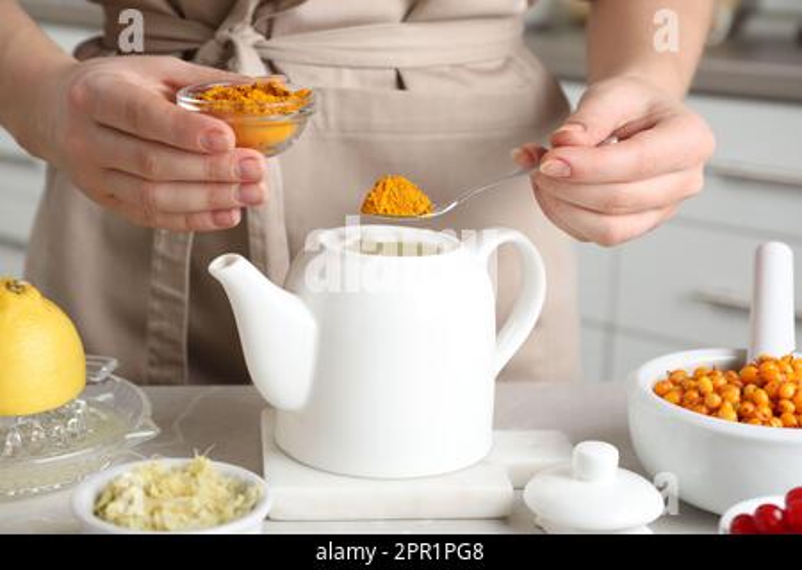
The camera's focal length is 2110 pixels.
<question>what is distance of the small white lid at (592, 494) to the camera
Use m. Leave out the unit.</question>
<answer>1.054</answer>
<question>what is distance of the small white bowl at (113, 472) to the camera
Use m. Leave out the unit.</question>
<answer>1.039</answer>
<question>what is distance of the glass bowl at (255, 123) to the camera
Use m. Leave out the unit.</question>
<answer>1.149</answer>
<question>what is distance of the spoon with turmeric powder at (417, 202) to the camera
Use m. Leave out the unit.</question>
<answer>1.162</answer>
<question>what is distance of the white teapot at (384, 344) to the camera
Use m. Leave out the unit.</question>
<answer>1.081</answer>
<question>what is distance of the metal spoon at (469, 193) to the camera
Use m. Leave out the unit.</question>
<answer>1.198</answer>
